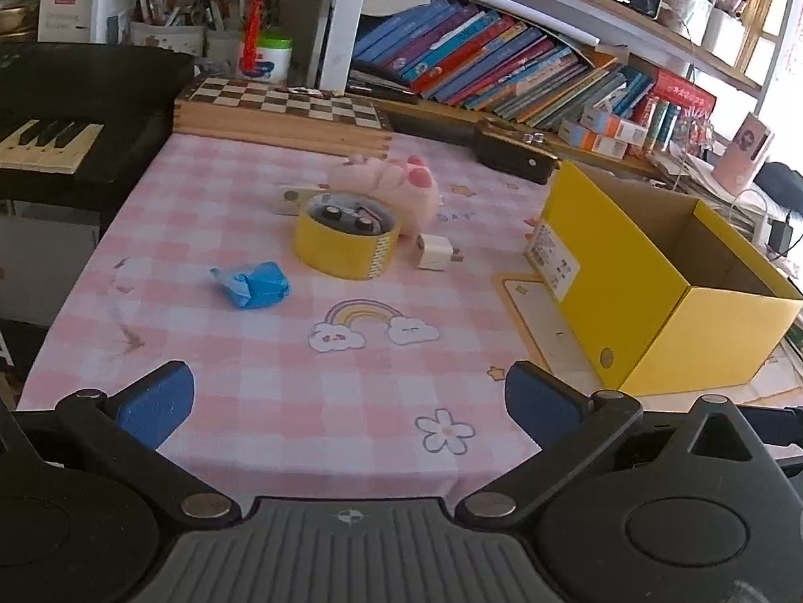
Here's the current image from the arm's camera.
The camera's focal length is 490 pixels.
**Question:** To reach the crumpled blue wrapper starting at the pink plush toy, which would be the wrong way to move in the image, right or left?
**Answer:** Right

**Question:** In a horizontally flipped copy of this image, which side of the pink plush toy would the crumpled blue wrapper be on, left or right?
**Answer:** Right

**Question:** In a top-to-bottom list of what's in the photo, would the pink plush toy be placed ahead of the crumpled blue wrapper?
**Answer:** Yes

